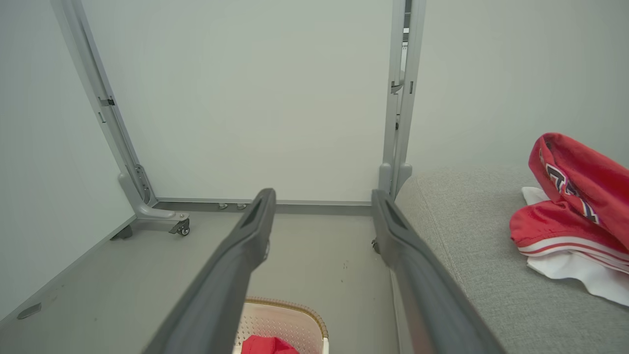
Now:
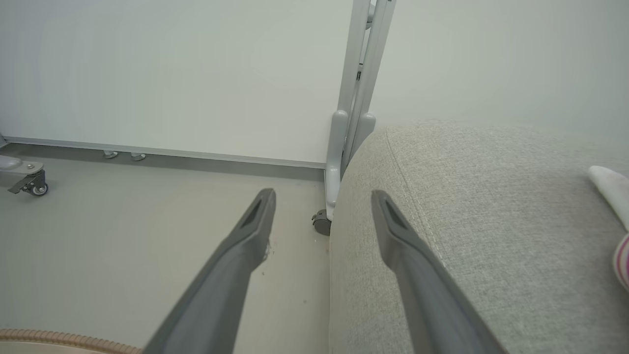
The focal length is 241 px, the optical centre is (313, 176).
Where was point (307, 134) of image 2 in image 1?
[362, 181]
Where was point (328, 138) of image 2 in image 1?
[377, 183]
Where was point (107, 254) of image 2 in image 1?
hidden
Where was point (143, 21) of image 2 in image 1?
[257, 122]
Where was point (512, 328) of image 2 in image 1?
[465, 250]
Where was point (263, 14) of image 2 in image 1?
[329, 111]
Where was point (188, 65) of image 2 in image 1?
[282, 144]
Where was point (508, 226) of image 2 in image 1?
[471, 217]
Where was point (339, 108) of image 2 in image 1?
[384, 161]
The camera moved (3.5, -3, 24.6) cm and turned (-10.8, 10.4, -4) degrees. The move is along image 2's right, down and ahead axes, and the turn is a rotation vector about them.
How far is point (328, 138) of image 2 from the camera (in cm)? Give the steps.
Match in image 1: (377, 183)
Lens distortion: small
Without the rotation = (377, 183) rotated by (10.8, -10.4, 4) degrees = (333, 141)
Shift in x = 333 - 328 = 5 px, too small to triangulate
Estimated depth ~ 63.3 cm
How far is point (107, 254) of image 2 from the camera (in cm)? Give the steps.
Match in image 1: hidden, so can't triangulate
Estimated depth ~ 48.2 cm
